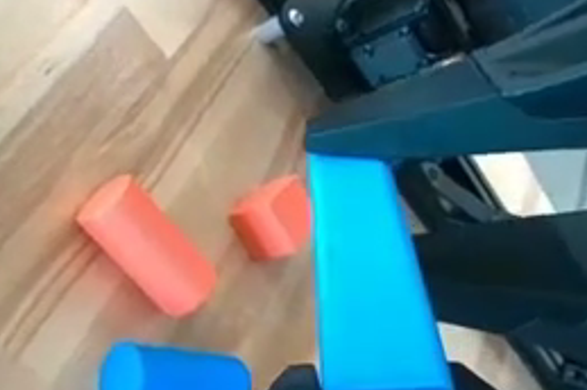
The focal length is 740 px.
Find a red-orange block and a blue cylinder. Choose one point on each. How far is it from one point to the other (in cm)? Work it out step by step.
Red-orange block: pixel (273, 209), depth ≈ 36.6 cm
Blue cylinder: pixel (162, 382), depth ≈ 29.8 cm
Difference across the image ≈ 8.7 cm
Depth difference = 36.6 - 29.8 = 6.8 cm
Total distance = √(difference across the image² + depth difference²) = √(8.7² + 6.8²) = 11.0 cm
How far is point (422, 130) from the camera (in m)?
0.149
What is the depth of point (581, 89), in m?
0.147
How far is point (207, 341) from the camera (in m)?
0.354
